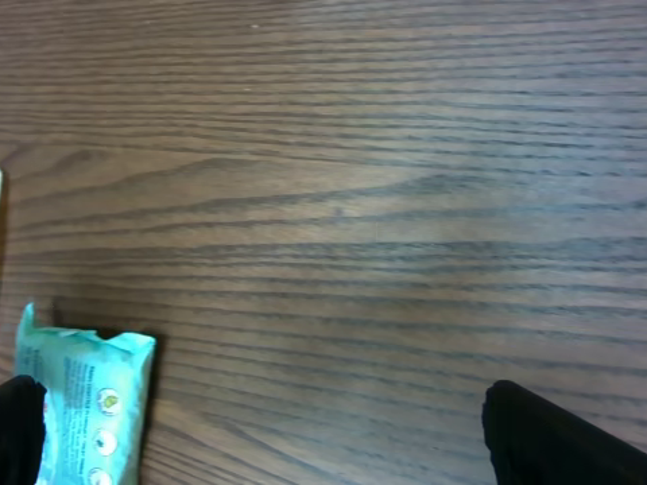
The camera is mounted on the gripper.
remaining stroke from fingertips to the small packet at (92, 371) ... 0.082 m
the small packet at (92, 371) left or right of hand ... left
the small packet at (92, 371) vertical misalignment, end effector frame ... down: 0.065 m
